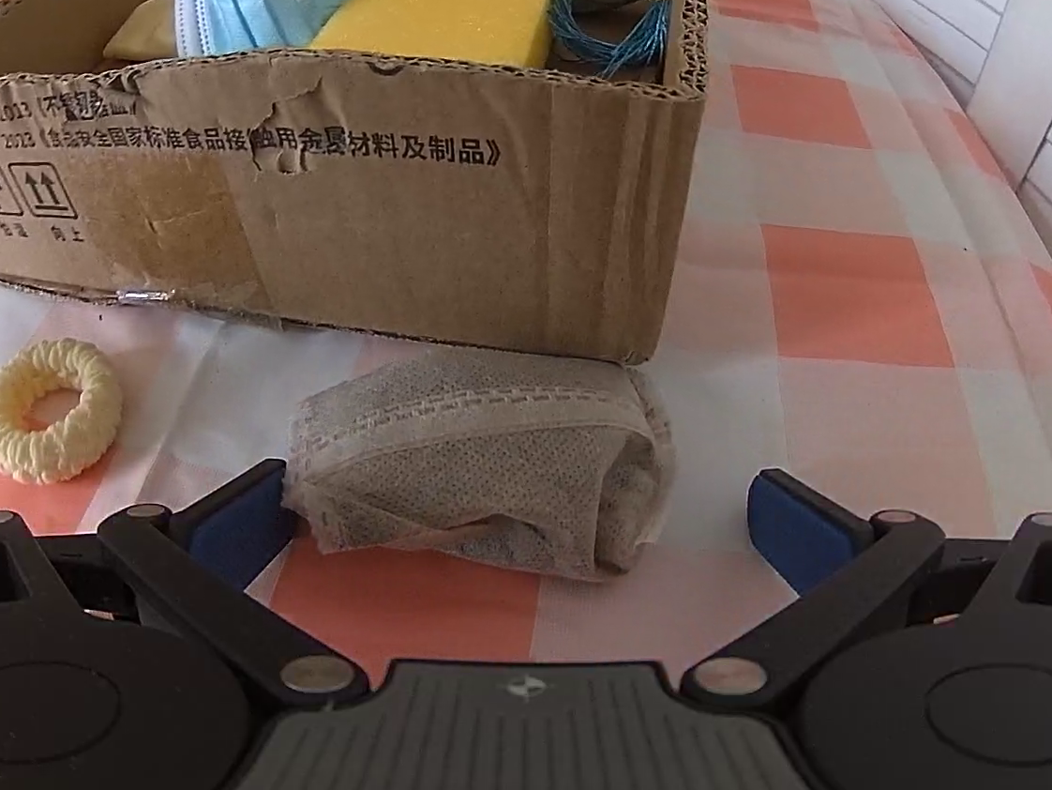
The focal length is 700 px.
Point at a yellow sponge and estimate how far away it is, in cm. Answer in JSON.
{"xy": [446, 6], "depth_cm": 20.5}
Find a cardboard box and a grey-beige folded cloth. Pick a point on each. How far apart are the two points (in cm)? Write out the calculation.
Cardboard box: pixel (323, 191), depth: about 13.8 cm
Grey-beige folded cloth: pixel (485, 463), depth: about 12.8 cm
Difference in the image plane: about 6.3 cm
Depth difference = 13.8 - 12.8 = 1.0 cm
Straight-line distance = sqrt(difference in the image plane^2 + depth difference^2) = sqrt(6.3^2 + 1.0^2) = 6.4 cm
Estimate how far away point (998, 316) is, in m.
0.186
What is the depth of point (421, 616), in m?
0.130
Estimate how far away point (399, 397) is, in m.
0.138
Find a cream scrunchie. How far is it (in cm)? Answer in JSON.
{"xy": [52, 408], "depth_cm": 15.5}
